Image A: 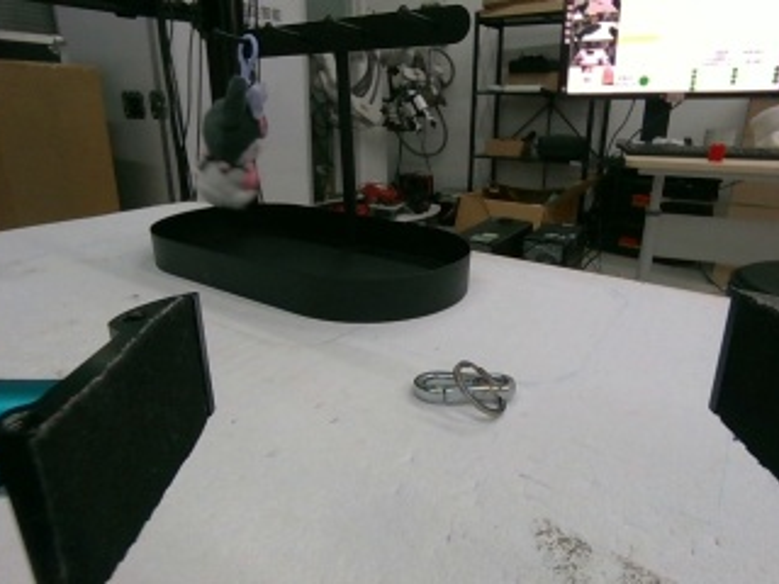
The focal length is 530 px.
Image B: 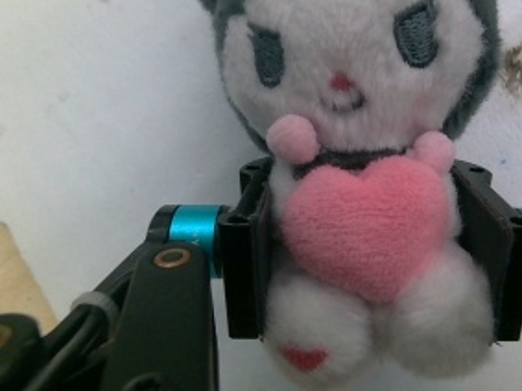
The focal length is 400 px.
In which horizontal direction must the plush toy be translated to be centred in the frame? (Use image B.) Left
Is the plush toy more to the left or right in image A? Left
